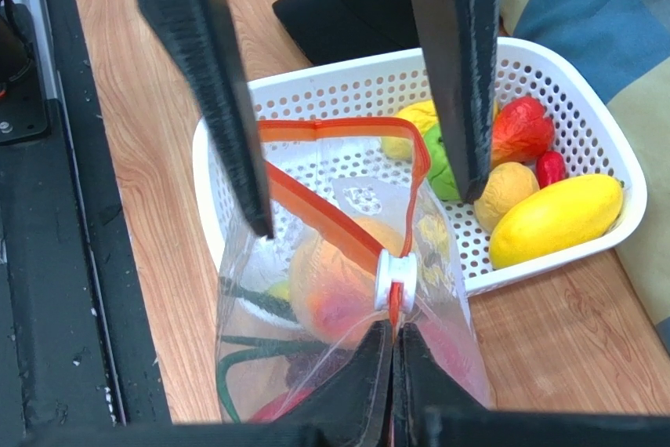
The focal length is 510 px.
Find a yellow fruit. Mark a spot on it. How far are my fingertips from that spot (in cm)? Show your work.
Where the fingertips would meet: pixel (388, 337), depth ~ 14.9 cm
Yellow fruit: pixel (570, 212), depth ~ 39.7 cm
Ahead = object depth - fingertip depth = 39.7 - 14.9 = 24.8 cm
Right of the fingertips ~ 14.2 cm
Down from the fingertips ~ -6.9 cm
Total distance = sqrt(ahead**2 + right**2 + down**2) = sqrt(24.8**2 + 14.2**2 + (-6.9)**2) = 29.4 cm
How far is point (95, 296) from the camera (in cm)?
44.0
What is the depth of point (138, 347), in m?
0.43
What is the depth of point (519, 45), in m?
0.48
